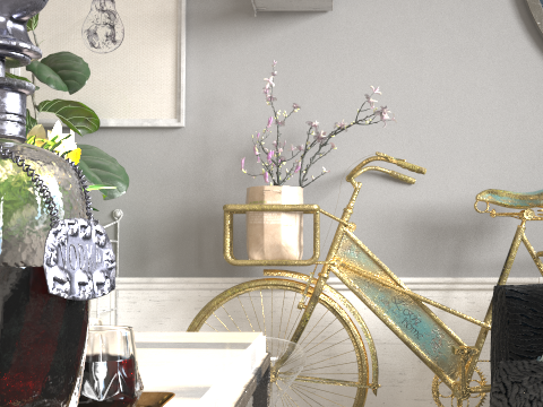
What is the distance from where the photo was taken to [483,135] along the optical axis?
10.8 feet

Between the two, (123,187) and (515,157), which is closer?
(123,187)

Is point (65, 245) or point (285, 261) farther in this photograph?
point (285, 261)

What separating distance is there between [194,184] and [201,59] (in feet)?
1.38

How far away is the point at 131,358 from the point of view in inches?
35.0

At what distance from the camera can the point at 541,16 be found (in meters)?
3.26

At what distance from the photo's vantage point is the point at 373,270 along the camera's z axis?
308 cm

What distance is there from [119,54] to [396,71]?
92cm

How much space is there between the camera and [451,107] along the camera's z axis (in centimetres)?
329

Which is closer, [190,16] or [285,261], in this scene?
[285,261]

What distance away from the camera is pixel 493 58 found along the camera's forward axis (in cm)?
330

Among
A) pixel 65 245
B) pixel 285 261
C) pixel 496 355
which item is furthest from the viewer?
pixel 285 261

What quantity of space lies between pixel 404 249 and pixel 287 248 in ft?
1.47

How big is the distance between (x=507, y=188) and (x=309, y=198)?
65cm

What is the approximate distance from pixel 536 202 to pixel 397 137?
0.54 metres

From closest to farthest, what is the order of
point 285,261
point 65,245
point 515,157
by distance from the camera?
1. point 65,245
2. point 285,261
3. point 515,157

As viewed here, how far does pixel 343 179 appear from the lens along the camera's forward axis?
3.30 metres

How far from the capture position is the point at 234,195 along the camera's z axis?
3318 millimetres

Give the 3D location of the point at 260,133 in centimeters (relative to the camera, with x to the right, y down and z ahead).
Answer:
(-3, -23, 333)

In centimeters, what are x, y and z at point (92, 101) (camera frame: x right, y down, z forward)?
(-59, -34, 334)

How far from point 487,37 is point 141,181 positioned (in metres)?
1.24

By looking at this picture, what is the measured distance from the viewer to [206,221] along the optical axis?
3319 mm

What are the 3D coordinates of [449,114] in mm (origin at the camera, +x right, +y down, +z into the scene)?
(592, -295, 3293)
